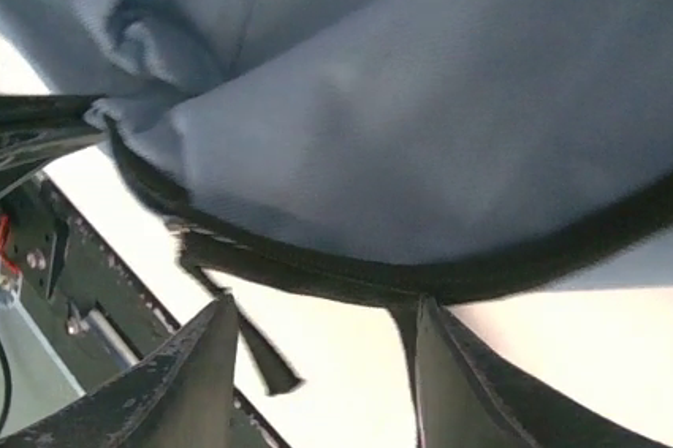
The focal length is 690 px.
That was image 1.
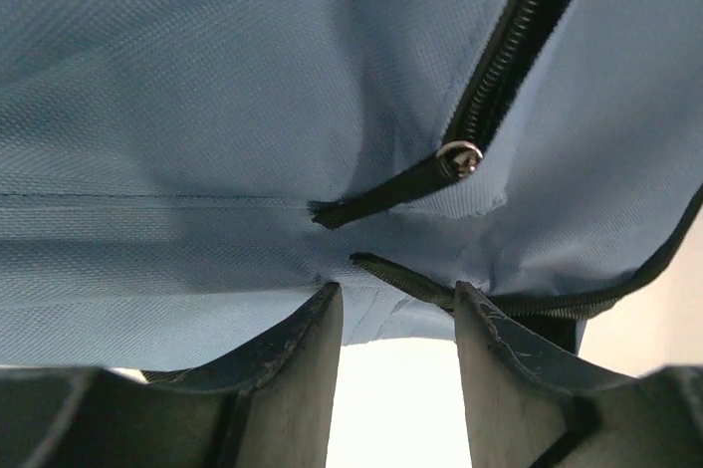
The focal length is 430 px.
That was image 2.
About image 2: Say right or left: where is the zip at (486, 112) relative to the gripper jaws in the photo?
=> right
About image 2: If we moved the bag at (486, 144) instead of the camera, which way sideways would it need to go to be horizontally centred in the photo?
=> left
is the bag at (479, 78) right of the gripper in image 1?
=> yes
